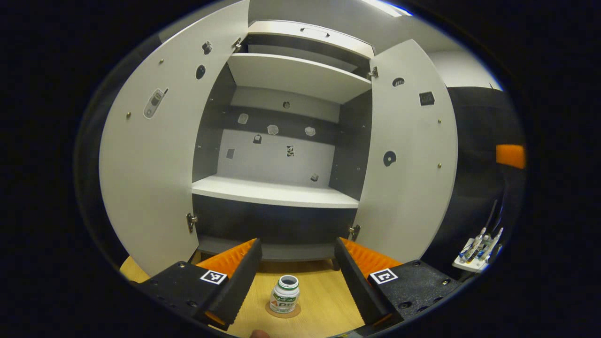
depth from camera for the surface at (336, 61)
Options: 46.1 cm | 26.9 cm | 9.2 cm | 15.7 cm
46.1 cm
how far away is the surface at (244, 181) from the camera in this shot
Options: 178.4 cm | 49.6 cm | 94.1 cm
49.6 cm
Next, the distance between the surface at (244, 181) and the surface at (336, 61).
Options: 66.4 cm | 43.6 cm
66.4 cm
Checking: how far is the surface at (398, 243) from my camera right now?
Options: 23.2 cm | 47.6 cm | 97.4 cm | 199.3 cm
23.2 cm
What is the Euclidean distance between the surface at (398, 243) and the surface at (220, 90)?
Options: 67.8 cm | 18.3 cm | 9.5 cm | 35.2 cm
67.8 cm
